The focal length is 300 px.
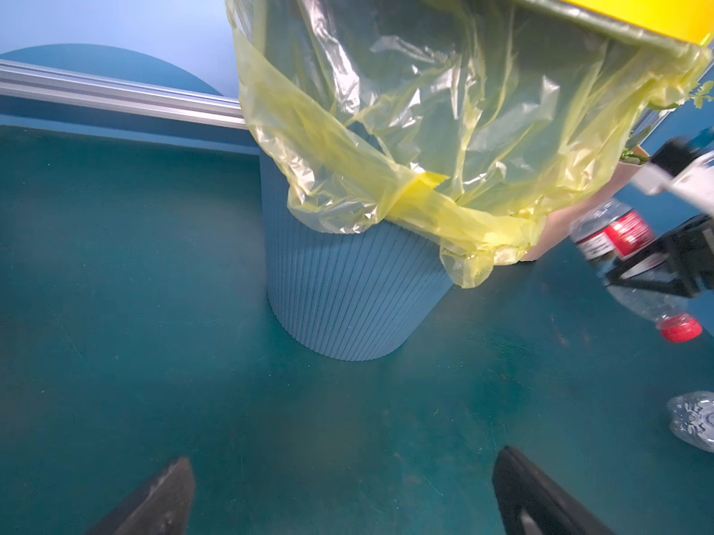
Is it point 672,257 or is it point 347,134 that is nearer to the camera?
point 347,134

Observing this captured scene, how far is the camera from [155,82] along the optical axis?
439mm

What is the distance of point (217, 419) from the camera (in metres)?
0.248

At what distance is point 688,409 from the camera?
0.391m

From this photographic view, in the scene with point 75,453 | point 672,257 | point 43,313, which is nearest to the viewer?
point 75,453

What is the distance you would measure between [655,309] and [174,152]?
693 millimetres

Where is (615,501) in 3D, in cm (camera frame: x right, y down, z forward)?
(26.2, 22.2, 30.3)

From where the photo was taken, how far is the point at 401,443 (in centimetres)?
28.0

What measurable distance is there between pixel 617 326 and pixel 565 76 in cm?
51.6

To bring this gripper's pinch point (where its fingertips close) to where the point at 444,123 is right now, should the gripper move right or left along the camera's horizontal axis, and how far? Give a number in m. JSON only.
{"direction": "right", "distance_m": 0.043}

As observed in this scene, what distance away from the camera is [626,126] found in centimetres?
15.6

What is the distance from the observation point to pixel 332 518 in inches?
8.87

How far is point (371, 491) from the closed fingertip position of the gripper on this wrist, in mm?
199

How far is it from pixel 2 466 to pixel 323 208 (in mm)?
289

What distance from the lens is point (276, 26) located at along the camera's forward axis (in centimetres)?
14.2

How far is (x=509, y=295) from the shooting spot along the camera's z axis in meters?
0.473

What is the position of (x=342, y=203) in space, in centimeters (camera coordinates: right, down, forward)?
(-0.8, -3.0, 15.9)

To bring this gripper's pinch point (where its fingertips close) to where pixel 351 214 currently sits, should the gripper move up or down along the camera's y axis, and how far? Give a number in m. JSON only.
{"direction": "up", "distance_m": 0.084}

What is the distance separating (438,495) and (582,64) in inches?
11.60

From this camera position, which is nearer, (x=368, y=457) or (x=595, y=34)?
(x=595, y=34)

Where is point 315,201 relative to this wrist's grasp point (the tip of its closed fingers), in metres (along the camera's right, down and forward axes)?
(-0.017, -0.092, 0.079)

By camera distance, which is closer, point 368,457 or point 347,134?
point 347,134

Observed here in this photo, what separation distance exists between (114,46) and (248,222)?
0.276 metres

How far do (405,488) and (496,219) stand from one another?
229 millimetres

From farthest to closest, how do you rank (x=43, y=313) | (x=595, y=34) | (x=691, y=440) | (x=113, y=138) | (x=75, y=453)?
(x=113, y=138)
(x=691, y=440)
(x=43, y=313)
(x=75, y=453)
(x=595, y=34)

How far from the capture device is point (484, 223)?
15.3cm

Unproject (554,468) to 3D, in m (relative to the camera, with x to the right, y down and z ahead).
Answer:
(0.202, 0.194, 0.307)
